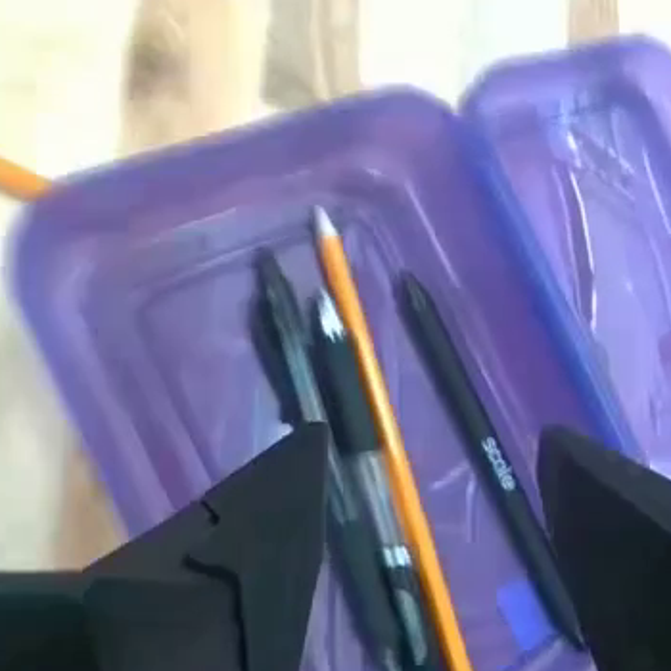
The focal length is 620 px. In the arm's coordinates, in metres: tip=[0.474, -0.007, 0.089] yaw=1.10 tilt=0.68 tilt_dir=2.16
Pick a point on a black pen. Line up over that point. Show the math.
Black pen: at (436, 346)
Spot straight below the gripper: (296, 461)
Gap right in the image: about 0.045 m
Gap up in the image: about 0.039 m
Image right, in the arm's axes = (cos(yaw), sin(yaw)) = (cos(1.10), sin(1.10)) = (0.454, 0.891)
Image up, in the arm's axes = (-sin(yaw), cos(yaw)) = (-0.891, 0.454)
Move = gap right * image right + gap up * image up = 0.045 * (0.454, 0.891) + 0.039 * (-0.891, 0.454) = (-0.014, 0.058) m
Target = tip + move = (0.474, -0.007) + (-0.014, 0.058) = (0.460, 0.051) m
Distance to move = sqrt((-0.014)^2 + 0.058^2) = 0.060 m
Lined up already (within 0.02 m)? 0.060 >= 0.02, so no
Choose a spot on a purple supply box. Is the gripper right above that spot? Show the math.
Purple supply box: at (618, 305)
Spot straight below the gripper: (296, 461)
Gap right in the image: about 0.136 m
Gap up in the image: about 0.065 m
Image right, in the arm's axes = (cos(yaw), sin(yaw)) = (cos(1.10), sin(1.10)) = (0.454, 0.891)
Image up, in the arm's axes = (-sin(yaw), cos(yaw)) = (-0.891, 0.454)
Move = gap right * image right + gap up * image up = 0.136 * (0.454, 0.891) + 0.065 * (-0.891, 0.454) = (0.004, 0.151) m
Target = tip + move = (0.474, -0.007) + (0.004, 0.151) = (0.478, 0.144) m
Distance to move = sqrt(0.004^2 + 0.151^2) = 0.151 m
Lined up (within 0.02 m)? 0.151 >= 0.02, so no
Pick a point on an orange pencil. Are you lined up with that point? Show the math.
Orange pencil: at (415, 520)
Spot straight below the gripper: (296, 461)
Gap right in the image: about 0.036 m
Gap up in the image: about -0.019 m
Image right, in the arm's axes = (cos(yaw), sin(yaw)) = (cos(1.10), sin(1.10)) = (0.454, 0.891)
Image up, in the arm's axes = (-sin(yaw), cos(yaw)) = (-0.891, 0.454)
Move = gap right * image right + gap up * image up = 0.036 * (0.454, 0.891) + (-0.019) * (-0.891, 0.454) = (0.033, 0.023) m
Target = tip + move = (0.474, -0.007) + (0.033, 0.023) = (0.507, 0.016) m
Distance to move = sqrt(0.033^2 + 0.023^2) = 0.040 m
Lined up (within 0.02 m)? 0.040 >= 0.02, so no
